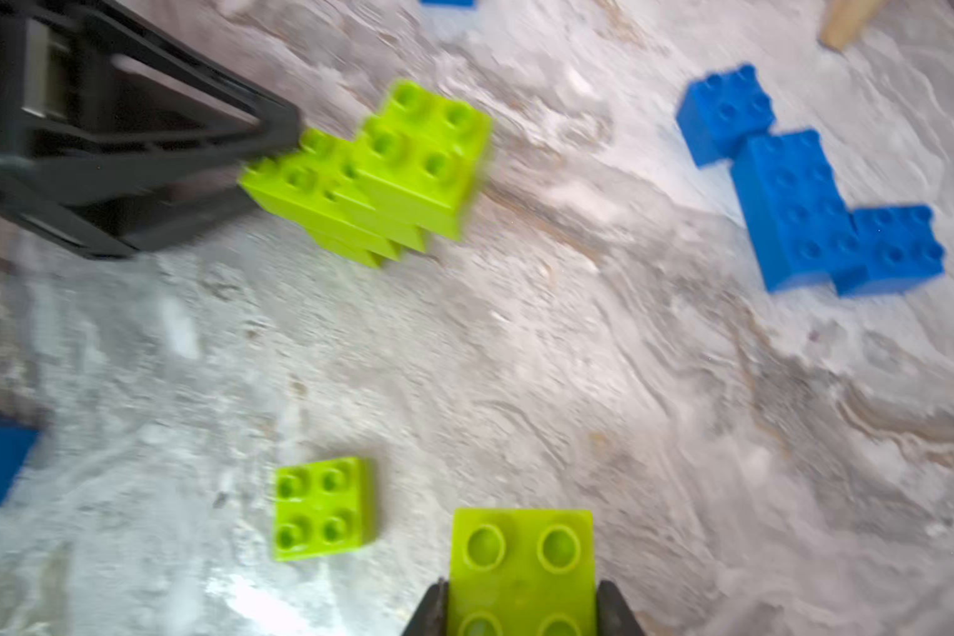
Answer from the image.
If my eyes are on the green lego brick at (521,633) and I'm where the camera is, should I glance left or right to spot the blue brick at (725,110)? right
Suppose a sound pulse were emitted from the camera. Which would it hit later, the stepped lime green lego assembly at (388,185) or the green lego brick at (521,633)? the stepped lime green lego assembly
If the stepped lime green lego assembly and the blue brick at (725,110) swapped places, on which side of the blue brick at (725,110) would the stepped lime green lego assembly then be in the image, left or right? right
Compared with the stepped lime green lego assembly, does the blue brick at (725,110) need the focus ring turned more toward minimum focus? no
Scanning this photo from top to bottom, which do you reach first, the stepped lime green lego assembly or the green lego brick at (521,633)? the stepped lime green lego assembly
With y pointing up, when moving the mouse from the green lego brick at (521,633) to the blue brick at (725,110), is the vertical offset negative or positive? positive
